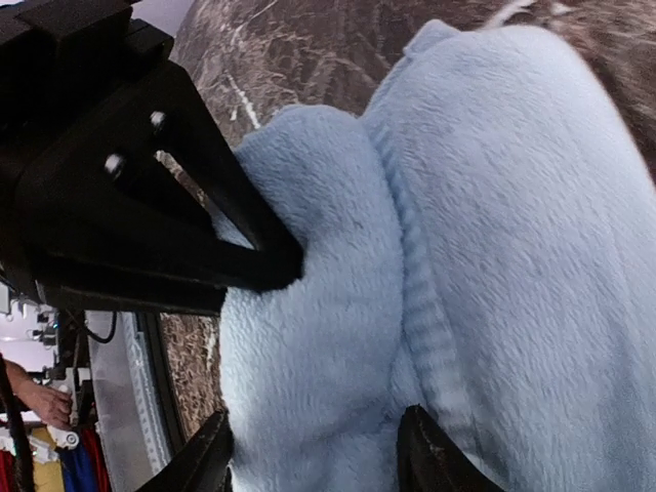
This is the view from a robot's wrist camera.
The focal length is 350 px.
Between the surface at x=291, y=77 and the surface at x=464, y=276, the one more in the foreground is the surface at x=464, y=276.
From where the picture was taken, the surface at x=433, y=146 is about 0.09m away.
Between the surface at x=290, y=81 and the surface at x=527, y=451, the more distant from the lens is the surface at x=290, y=81.
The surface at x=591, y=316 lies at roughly 0.06m from the camera.
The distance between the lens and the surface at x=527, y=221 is 0.07m.
